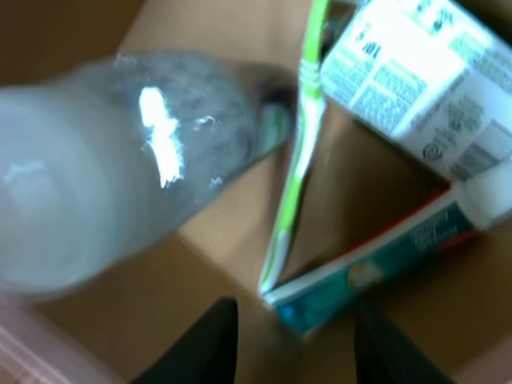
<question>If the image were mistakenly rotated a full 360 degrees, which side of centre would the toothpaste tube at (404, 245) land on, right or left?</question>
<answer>Right</answer>
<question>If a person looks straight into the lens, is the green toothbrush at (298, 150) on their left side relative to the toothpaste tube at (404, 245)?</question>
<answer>No</answer>
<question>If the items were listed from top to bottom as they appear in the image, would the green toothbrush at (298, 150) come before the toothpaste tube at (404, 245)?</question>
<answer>Yes</answer>
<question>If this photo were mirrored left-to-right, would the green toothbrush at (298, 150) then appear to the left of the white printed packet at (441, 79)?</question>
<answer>No</answer>
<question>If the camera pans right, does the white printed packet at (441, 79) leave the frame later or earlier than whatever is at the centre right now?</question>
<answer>Later</answer>
